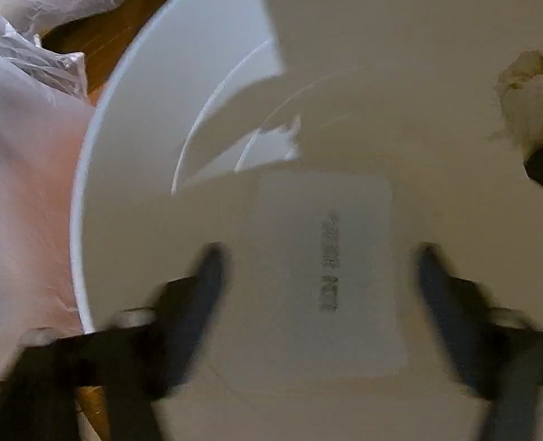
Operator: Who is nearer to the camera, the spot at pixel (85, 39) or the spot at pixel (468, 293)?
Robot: the spot at pixel (468, 293)
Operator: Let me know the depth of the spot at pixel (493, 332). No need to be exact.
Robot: 8 cm
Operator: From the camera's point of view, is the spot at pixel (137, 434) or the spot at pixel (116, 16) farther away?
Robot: the spot at pixel (116, 16)
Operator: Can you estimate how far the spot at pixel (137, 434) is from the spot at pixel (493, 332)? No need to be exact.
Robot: 9 cm
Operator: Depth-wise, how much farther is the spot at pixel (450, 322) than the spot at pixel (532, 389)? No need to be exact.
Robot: 4 cm
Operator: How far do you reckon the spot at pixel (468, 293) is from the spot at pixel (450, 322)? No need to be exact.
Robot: 1 cm
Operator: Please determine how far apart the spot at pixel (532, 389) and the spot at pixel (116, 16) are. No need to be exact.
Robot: 119 cm
